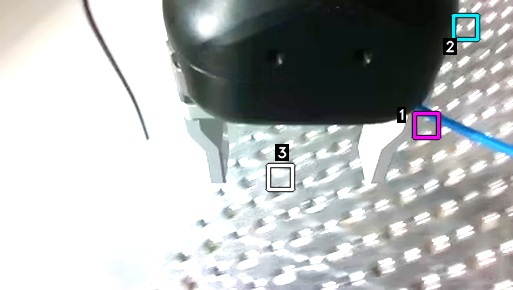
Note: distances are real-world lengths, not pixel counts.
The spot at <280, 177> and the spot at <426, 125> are nine centimetres apart.
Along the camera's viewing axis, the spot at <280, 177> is twenty-two centimetres out.
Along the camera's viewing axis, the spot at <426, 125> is twenty-three centimetres out.
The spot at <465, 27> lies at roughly twenty-seven centimetres from the camera.
